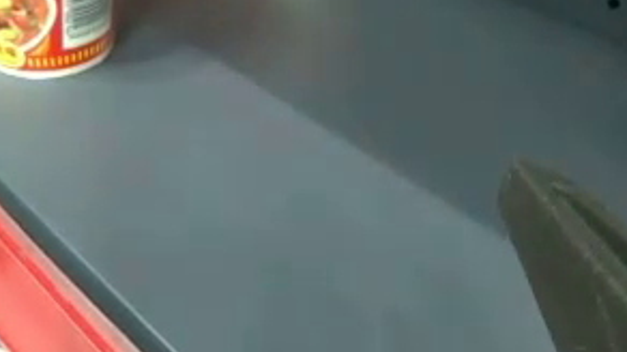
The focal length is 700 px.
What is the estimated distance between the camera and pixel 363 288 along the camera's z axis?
0.235 metres

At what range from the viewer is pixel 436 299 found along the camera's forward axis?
0.776ft

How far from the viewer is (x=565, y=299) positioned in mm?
111

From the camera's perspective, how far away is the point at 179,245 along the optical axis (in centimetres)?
23.6

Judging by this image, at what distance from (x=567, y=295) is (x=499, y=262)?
14.3 cm

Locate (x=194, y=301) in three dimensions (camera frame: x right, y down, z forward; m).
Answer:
(-0.038, 0.040, 0.221)

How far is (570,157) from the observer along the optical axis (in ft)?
1.016

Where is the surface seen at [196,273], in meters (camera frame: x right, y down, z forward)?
(-0.039, 0.032, 0.228)

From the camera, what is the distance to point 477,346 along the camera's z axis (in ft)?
0.743

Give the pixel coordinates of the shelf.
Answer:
(363,198)

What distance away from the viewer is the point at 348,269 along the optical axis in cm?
24.0

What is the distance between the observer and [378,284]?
237 mm
